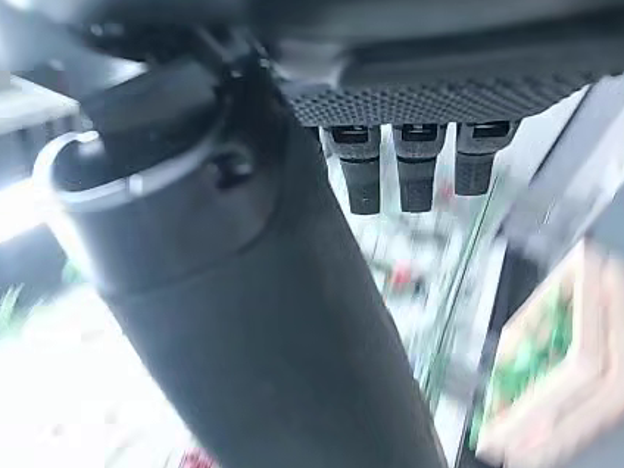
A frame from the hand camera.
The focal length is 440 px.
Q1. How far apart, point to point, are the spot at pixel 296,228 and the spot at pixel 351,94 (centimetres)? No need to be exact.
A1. About 4 centimetres, straight-line.

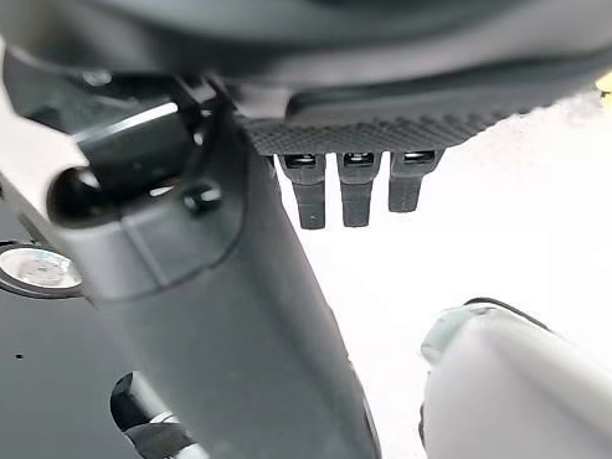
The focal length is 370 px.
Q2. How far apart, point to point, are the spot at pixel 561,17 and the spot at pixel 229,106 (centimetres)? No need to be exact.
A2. About 5 centimetres, straight-line.

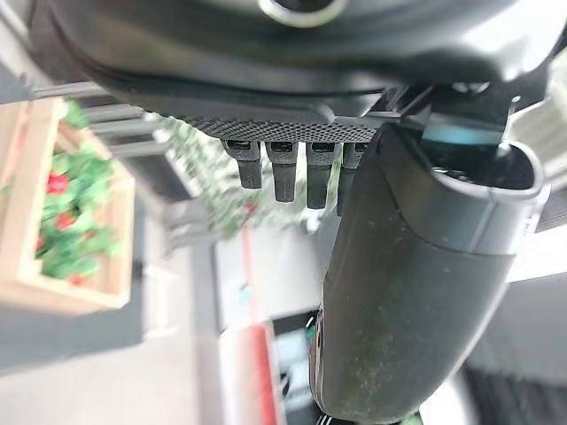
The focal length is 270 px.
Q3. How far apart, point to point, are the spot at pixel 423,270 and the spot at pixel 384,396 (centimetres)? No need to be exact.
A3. About 4 centimetres, straight-line.

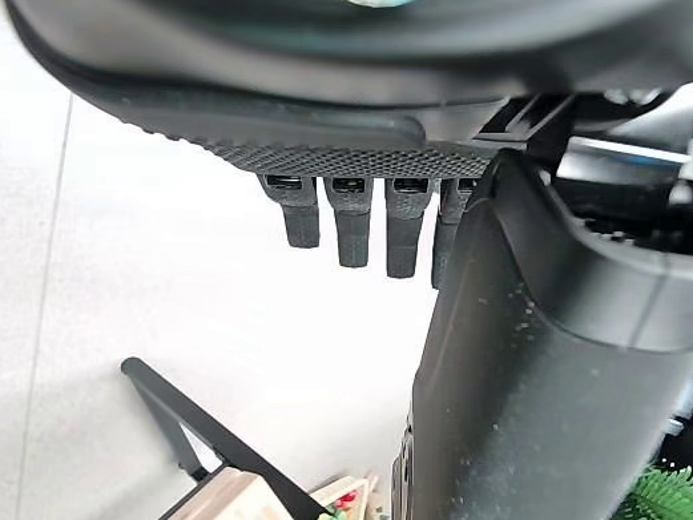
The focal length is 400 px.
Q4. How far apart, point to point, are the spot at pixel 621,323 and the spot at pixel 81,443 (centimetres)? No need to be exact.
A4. About 82 centimetres, straight-line.

